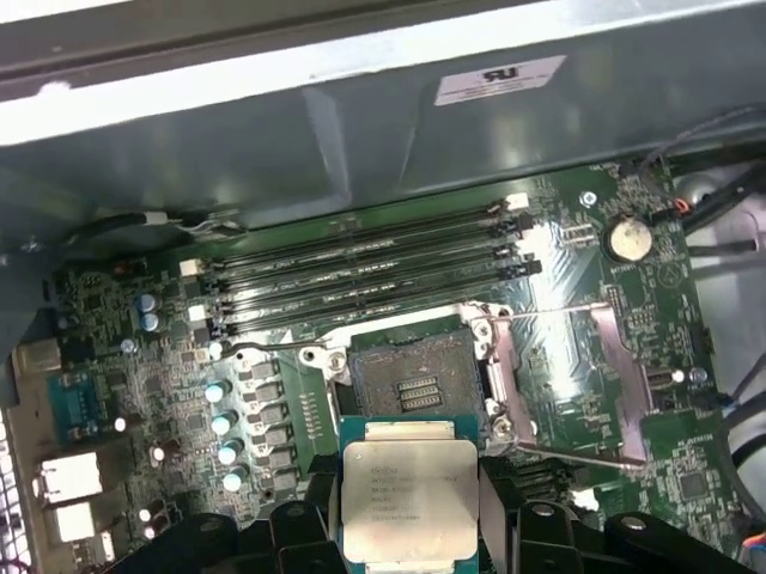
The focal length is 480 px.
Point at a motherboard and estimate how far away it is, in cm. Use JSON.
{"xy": [530, 305], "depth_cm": 22.7}
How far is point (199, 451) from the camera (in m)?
0.222
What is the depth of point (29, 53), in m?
0.075
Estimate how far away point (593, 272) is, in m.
0.229
